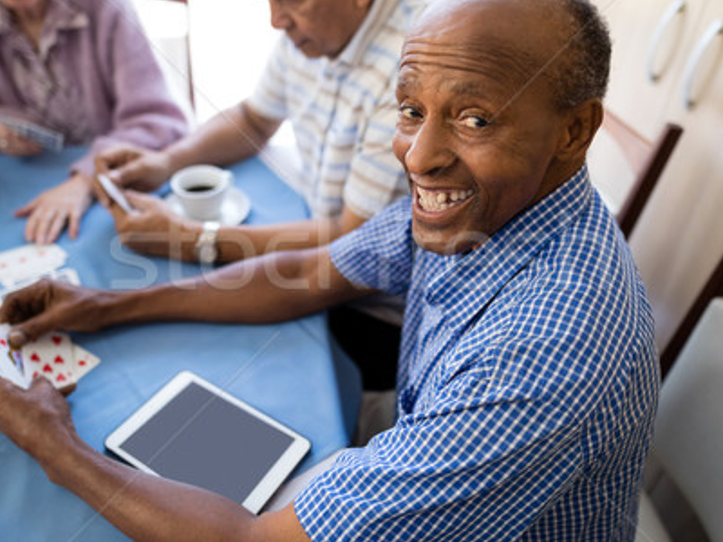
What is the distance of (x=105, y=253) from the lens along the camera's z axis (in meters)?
1.09

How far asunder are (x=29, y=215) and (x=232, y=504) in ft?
2.72

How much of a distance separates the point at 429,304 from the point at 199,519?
17.3 inches

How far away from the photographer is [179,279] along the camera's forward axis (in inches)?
41.3

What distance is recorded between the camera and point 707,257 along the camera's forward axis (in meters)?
1.43

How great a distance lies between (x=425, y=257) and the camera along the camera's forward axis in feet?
3.00

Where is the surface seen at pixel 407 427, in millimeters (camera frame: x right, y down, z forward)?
(55, 184, 643)

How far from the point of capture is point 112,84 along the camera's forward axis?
154 cm

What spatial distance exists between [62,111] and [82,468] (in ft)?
4.19

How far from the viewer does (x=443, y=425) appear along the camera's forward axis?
600 mm

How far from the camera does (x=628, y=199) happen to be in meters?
1.29

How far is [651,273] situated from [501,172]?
1268 millimetres

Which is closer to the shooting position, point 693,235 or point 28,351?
point 28,351

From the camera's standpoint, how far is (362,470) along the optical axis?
0.61 meters

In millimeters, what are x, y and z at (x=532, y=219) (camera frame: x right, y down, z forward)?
(227, -69, 715)

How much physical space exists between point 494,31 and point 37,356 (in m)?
0.82

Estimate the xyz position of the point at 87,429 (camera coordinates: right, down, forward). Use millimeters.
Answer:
(-384, 221, 763)

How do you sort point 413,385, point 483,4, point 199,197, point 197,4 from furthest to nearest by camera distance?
point 197,4 > point 199,197 > point 413,385 > point 483,4

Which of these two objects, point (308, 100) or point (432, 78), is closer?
point (432, 78)

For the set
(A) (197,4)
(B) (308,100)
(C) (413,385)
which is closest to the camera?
(C) (413,385)

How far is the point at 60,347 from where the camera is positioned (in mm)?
874

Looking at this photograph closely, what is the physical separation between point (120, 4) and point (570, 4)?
1308mm
